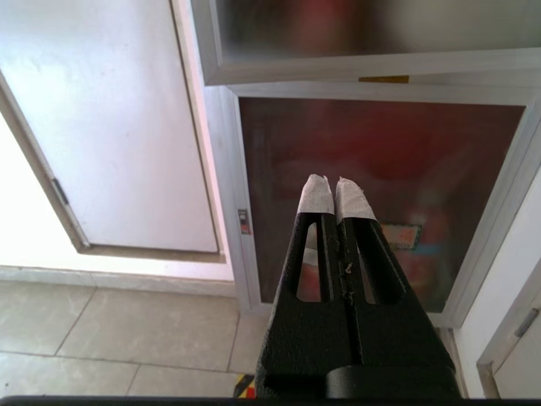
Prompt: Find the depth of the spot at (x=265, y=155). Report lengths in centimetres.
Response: approximately 80.5 centimetres

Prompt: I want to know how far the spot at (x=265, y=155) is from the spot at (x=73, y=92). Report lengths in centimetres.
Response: approximately 60.1 centimetres

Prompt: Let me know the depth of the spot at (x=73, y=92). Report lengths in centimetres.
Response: approximately 103.2 centimetres

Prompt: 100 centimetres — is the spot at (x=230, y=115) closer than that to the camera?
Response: yes

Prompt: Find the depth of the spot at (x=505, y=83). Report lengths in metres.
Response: approximately 0.618 metres

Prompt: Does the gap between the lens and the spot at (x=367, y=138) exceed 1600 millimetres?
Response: no

